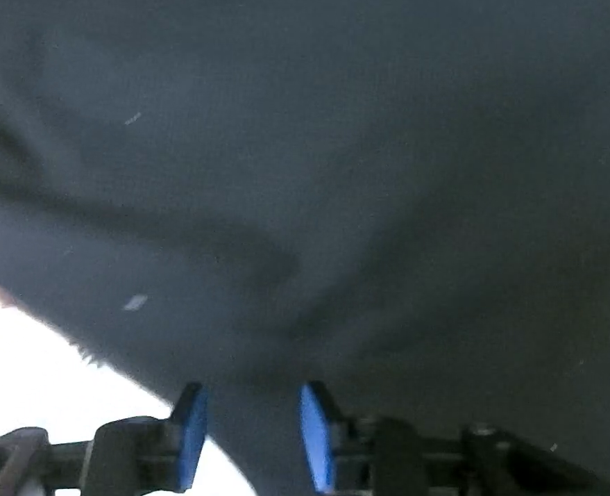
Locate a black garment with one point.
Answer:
(259, 98)

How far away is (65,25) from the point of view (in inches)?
9.47

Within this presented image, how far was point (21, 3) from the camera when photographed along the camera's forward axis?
242 mm

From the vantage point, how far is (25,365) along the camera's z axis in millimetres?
249

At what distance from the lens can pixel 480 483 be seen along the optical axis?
8.1cm
